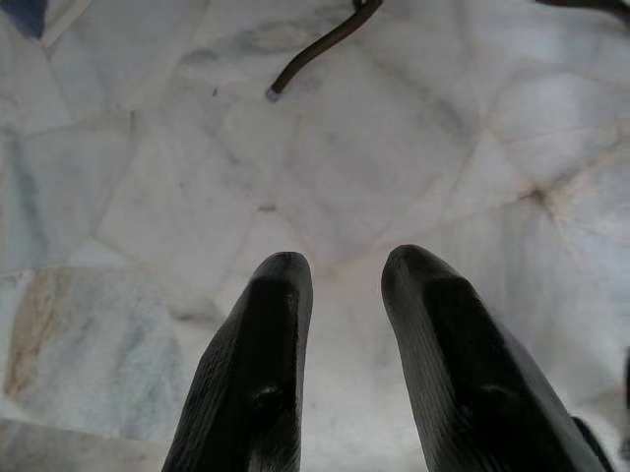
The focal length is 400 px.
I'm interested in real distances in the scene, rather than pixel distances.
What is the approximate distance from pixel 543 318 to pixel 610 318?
0.308ft

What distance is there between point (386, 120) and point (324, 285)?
1.117ft

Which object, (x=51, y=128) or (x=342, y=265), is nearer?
(x=342, y=265)

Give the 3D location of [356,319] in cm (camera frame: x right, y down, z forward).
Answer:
(6.6, 14.3, 69.8)

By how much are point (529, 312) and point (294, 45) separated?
0.68 metres

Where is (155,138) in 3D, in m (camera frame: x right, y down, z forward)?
(-0.358, -0.216, 0.867)

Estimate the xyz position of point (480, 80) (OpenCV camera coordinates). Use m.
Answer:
(0.306, -0.297, 0.751)

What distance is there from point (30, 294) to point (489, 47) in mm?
1100

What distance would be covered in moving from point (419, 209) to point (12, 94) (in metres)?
1.01

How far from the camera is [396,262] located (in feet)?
0.32

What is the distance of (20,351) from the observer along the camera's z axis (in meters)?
0.87

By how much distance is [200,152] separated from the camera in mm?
842

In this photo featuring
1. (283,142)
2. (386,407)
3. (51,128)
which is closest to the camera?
(386,407)

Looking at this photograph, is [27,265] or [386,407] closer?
[386,407]

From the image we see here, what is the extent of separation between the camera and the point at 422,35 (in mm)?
811

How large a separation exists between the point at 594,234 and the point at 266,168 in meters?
0.59

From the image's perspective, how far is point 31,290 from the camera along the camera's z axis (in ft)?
2.90

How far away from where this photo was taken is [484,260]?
668 mm

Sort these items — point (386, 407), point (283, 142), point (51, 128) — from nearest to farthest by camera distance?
point (386, 407) < point (283, 142) < point (51, 128)

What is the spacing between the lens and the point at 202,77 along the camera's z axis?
866mm

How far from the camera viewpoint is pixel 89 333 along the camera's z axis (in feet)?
2.75

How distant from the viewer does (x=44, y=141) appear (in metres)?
0.93
